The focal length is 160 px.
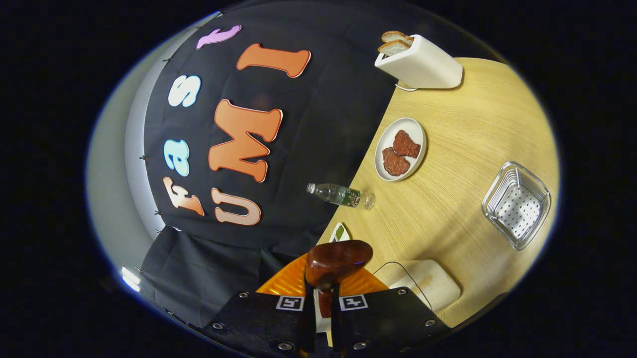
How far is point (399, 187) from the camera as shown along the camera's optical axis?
39.9 centimetres

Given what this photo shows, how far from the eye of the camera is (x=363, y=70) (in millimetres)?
485

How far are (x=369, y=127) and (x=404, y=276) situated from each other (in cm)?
62.8

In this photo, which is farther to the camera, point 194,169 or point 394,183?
point 194,169

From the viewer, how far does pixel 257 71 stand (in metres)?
0.47

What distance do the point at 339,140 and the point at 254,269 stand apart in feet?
3.90

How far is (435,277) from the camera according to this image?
17.6cm

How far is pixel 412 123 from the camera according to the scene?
14.20 inches

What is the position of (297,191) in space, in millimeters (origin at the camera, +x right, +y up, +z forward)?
(-116, -54, 810)

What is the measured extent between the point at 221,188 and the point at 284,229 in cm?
50.8

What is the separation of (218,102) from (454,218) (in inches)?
35.17

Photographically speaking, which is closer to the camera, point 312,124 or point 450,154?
point 450,154

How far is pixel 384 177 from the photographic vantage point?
454 millimetres

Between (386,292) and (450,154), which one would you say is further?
(450,154)

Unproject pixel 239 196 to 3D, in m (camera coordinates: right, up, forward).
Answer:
(-0.445, -0.086, 0.804)

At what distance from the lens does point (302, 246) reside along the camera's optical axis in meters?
1.15

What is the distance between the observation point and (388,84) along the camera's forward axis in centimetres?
51.7

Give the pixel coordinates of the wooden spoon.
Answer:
[338,258]
